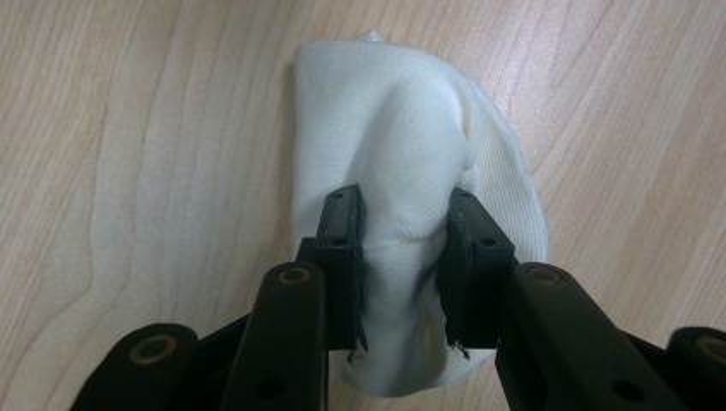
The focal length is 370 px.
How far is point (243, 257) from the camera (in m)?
0.12
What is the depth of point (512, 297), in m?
0.07
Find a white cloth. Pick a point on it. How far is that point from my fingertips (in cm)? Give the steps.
Where the fingertips would meet: pixel (394, 230), depth ≈ 11.4 cm
White cloth: pixel (404, 132), depth ≈ 9.3 cm
Forward = object depth - fingertip depth = 9.3 - 11.4 = -2.1 cm
Right of the fingertips ≈ 0.1 cm
Down from the fingertips ≈ -2.6 cm
Distance = sqrt(forward^2 + right^2 + down^2) = sqrt((-2.1)^2 + 0.1^2 + (-2.6)^2) = 3.3 cm
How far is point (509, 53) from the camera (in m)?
0.12
